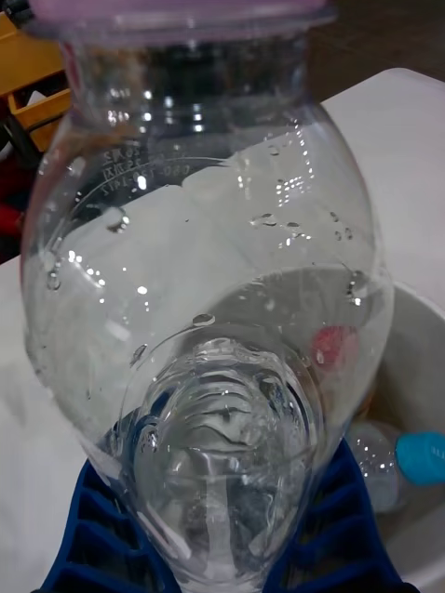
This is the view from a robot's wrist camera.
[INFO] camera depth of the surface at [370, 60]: 2220 millimeters
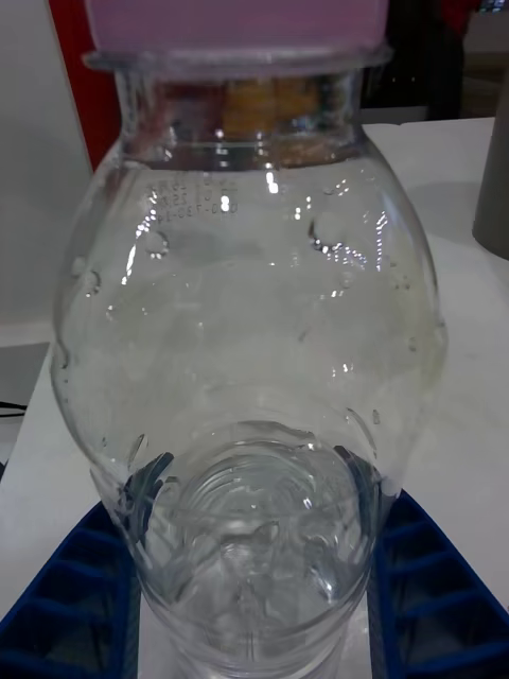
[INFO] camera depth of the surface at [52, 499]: 219 millimeters
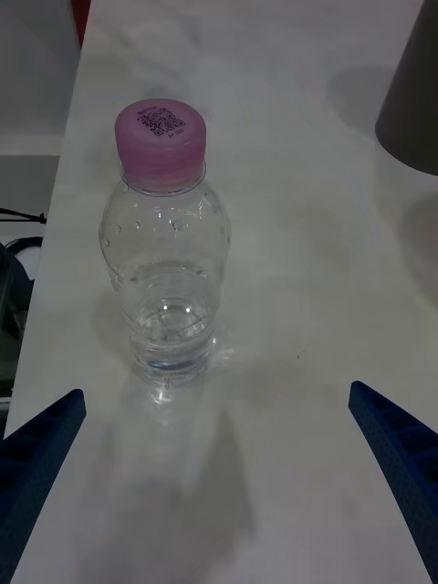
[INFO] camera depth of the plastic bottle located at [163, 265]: 156 millimeters
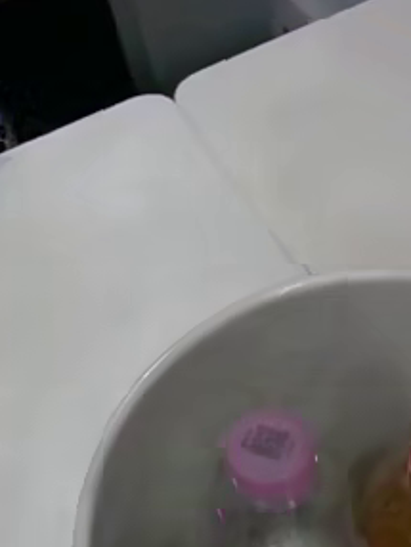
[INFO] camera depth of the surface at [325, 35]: 823 millimeters
